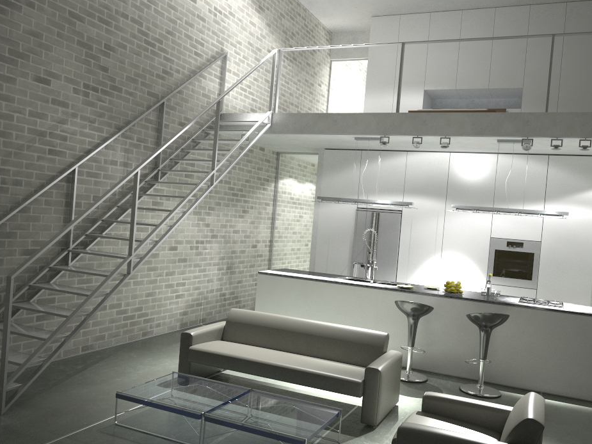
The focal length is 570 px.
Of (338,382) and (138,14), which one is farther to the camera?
(138,14)

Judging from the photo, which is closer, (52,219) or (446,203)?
(52,219)

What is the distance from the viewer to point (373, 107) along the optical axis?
1158 centimetres

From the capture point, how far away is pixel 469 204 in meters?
8.71

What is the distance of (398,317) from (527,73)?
19.2 ft

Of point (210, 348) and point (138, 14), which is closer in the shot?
point (210, 348)

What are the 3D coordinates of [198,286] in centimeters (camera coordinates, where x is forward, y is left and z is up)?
(865, 149, -99)

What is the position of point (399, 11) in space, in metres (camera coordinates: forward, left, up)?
(11.24, -2.03, 4.15)

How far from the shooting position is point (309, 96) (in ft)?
39.2

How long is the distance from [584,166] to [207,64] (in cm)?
561

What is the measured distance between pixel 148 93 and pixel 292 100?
439cm

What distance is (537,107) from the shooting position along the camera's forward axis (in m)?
10.3

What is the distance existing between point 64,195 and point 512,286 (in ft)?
20.6

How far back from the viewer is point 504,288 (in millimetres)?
8471

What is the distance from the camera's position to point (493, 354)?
6.72 metres

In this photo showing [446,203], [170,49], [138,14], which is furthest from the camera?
[446,203]

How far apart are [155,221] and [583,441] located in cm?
547

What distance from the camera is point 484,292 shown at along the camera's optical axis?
7336 mm

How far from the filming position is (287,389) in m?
5.83

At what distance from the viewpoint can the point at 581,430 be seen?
534cm

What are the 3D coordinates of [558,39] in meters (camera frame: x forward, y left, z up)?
(10.23, -4.69, 3.25)

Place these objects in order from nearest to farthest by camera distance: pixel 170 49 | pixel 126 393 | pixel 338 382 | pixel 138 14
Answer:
1. pixel 126 393
2. pixel 338 382
3. pixel 138 14
4. pixel 170 49

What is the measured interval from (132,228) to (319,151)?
4614 mm
